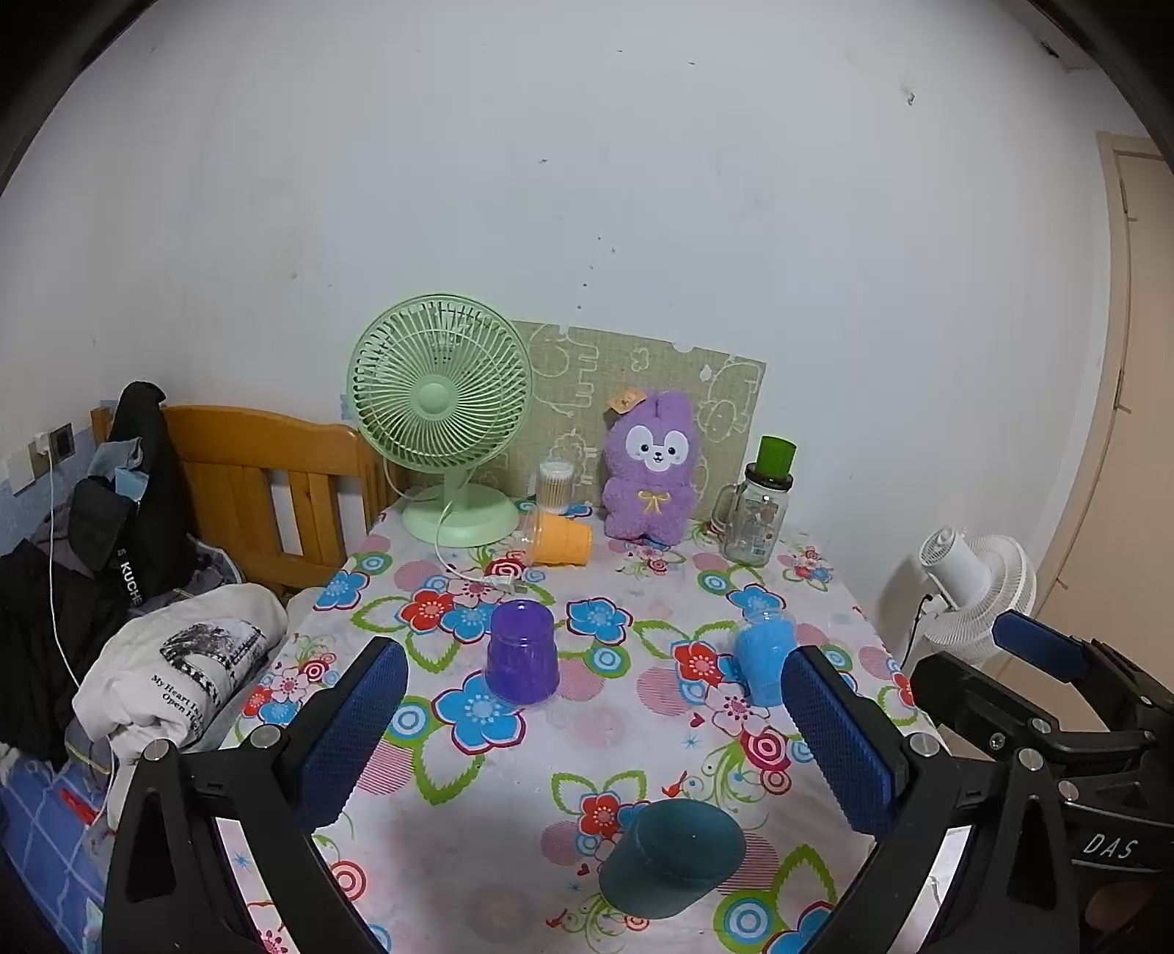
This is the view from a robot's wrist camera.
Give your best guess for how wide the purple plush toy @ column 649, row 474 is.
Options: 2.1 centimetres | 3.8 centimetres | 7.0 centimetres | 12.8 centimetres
12.8 centimetres
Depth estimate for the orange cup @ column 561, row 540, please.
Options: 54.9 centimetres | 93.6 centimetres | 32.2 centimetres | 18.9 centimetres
54.9 centimetres
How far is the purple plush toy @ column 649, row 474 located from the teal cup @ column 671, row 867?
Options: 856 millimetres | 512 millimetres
512 millimetres
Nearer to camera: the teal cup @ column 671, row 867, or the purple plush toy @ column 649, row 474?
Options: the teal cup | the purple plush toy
the teal cup
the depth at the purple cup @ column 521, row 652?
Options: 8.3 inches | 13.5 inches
13.5 inches
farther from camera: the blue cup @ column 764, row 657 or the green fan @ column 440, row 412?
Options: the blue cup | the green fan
the green fan
